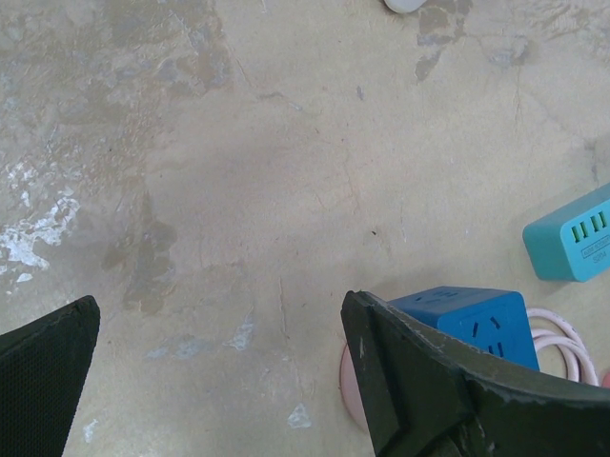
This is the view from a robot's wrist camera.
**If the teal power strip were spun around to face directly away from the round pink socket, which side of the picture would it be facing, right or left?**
right

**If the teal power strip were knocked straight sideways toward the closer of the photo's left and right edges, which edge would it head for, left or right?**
right

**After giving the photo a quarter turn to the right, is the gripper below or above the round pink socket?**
above

